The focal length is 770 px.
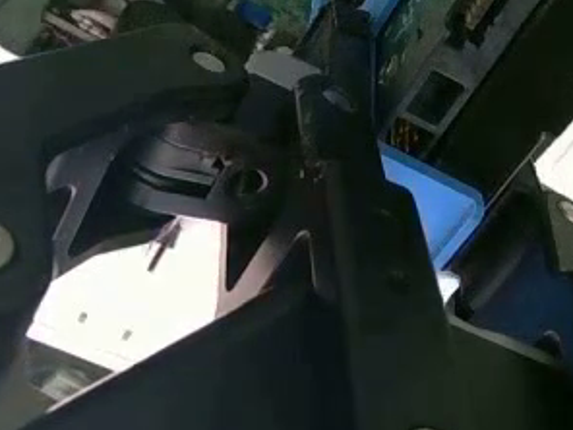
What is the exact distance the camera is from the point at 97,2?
0.370 meters

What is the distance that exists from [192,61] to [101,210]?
0.024 meters

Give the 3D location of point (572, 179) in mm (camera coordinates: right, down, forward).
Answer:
(209, -26, 548)

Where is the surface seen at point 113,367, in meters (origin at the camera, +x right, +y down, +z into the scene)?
(-0.153, 0.134, 0.722)

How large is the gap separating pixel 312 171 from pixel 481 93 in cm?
3.8

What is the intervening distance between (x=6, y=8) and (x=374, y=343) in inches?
13.10

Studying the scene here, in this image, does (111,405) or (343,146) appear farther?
(343,146)

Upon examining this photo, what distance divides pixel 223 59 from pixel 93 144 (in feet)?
0.086

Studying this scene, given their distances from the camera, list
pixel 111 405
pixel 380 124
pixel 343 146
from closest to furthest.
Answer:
pixel 111 405 < pixel 343 146 < pixel 380 124

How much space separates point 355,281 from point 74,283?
61.7 centimetres

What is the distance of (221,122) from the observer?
110 mm

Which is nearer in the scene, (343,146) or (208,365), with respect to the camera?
(208,365)

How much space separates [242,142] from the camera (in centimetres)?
11.0

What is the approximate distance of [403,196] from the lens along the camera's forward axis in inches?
3.76

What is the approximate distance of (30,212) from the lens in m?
0.076

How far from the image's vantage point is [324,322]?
78 mm

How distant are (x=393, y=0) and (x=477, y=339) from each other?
0.077m

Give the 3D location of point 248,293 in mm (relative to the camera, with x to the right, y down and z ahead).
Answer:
(-5, 10, 102)

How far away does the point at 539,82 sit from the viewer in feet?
0.382

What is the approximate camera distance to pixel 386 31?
0.469 ft

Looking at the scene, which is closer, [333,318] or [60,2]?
[333,318]

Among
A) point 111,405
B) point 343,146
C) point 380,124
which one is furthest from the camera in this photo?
point 380,124

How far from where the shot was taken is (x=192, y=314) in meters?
0.678
